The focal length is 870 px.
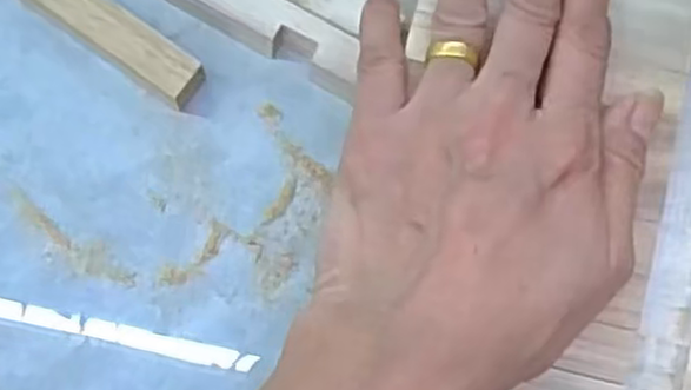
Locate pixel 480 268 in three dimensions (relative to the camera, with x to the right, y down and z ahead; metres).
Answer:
(0.037, 0.020, 0.240)

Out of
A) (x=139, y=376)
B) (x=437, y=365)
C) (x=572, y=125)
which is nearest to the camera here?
(x=437, y=365)

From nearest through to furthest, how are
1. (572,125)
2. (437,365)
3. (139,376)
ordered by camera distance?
(437,365) < (572,125) < (139,376)

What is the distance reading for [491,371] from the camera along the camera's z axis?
0.236 m

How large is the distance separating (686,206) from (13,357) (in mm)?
257

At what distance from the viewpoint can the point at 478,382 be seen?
23.4 centimetres

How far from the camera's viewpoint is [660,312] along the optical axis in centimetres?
28.6

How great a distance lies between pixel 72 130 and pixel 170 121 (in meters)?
0.040

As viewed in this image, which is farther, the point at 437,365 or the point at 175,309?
the point at 175,309

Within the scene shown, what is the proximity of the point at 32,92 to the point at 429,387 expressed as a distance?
22.5 cm

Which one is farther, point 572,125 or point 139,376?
point 139,376

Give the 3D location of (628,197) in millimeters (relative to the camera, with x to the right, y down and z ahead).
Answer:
(85, 1, 267)

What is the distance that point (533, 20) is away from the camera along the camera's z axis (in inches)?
10.81

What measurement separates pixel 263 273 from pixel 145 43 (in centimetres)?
10.3

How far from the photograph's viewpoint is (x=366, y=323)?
9.35 inches

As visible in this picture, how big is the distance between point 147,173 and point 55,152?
0.039 meters

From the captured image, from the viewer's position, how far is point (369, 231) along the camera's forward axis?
254 mm

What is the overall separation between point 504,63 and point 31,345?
212mm

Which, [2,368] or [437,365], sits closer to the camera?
[437,365]

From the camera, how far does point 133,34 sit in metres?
0.352

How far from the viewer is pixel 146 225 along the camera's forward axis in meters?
0.352

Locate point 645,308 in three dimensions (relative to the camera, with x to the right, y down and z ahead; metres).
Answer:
(0.098, 0.037, 0.285)

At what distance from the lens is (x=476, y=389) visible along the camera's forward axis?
0.234 meters
